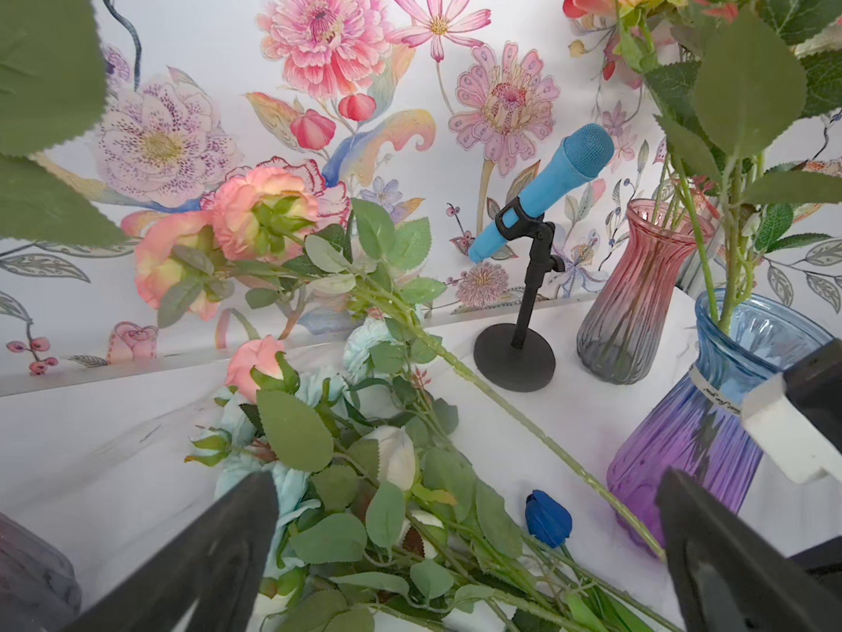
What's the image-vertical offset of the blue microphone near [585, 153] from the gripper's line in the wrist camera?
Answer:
0.014 m up
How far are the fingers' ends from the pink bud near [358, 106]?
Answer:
0.415 m
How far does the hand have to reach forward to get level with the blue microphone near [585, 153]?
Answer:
0.319 m
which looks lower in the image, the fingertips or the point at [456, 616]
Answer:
the point at [456, 616]
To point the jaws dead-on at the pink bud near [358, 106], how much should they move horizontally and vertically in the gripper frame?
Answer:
0.119 m left, 0.045 m up
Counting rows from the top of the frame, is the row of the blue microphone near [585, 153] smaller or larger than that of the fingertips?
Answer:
smaller
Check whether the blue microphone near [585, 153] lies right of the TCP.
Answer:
yes
